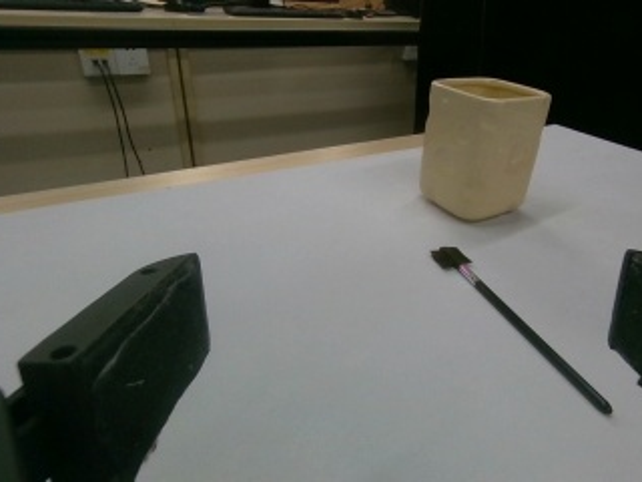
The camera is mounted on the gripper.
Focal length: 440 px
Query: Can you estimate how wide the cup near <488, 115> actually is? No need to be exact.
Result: 10cm
